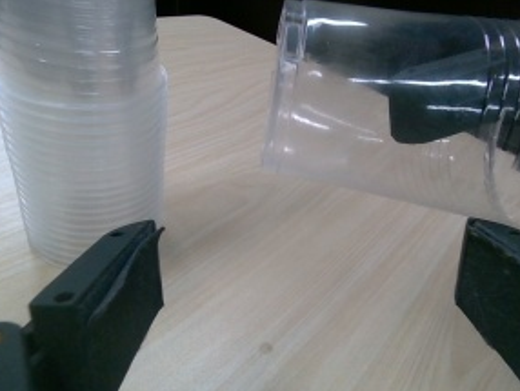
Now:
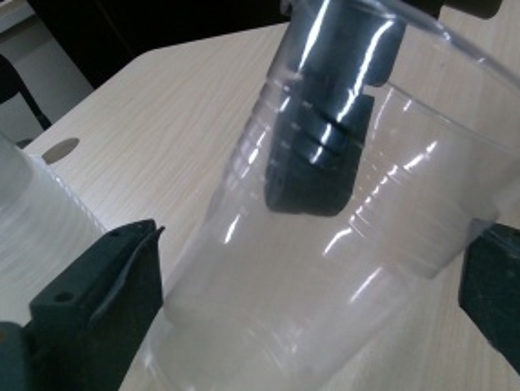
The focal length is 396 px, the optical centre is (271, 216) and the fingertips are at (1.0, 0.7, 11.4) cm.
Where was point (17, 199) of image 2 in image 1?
[135, 93]
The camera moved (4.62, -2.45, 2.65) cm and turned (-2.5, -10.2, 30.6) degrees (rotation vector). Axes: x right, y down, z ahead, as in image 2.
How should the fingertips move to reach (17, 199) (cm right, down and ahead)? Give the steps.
Match in image 1: (135, 93)
Lens distortion: small
Corrected for the turn = (135, 93) rotated by (2.5, 10.2, -30.6) degrees = (161, 147)
Parallax in x = 161 - 17 = 144 px
Pixels from centre = 161 - 271 = -110 px
Depth = (focal length * move right - pixels from centre * move ahead) / parallax = (396 * 4.62 - (-110) * 2.65) / 144 = (1829.52 - (-291.5)) / 144 = 2121.02 / 144 = 14.7 cm
Right of the camera = (x - centre x) * depth / focal length = (17 - 271) * 14.7 / 396 = -9.4 cm
Down from the camera = (y - centre y) * depth / focal length = (199 - 216) * 14.7 / 396 = -0.6 cm
Offset = (right, down, depth) - fingertips = (-9.4, -0.6, 14.7) - (1.0, 0.7, 11.4) = (-10.4, -1.3, 3.3) cm
Would closing now pinch that exact spot? no
